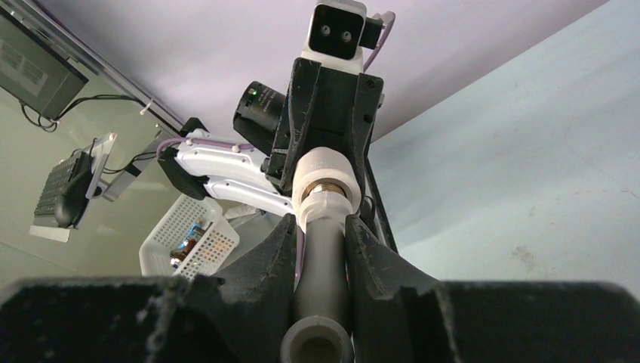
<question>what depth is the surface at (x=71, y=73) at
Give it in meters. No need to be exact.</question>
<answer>Maybe 0.50 m.</answer>
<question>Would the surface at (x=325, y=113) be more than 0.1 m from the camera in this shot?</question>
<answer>yes</answer>
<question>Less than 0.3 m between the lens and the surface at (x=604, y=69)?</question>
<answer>no</answer>
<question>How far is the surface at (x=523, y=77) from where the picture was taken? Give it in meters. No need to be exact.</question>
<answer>About 0.62 m.</answer>
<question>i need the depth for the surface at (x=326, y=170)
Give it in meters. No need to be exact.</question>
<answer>The camera is 0.17 m from the surface at (x=326, y=170).</answer>
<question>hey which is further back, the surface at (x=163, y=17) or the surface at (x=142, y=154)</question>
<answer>The surface at (x=142, y=154) is further.</answer>
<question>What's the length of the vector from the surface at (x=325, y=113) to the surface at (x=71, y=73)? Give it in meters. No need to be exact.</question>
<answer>Around 0.48 m.</answer>
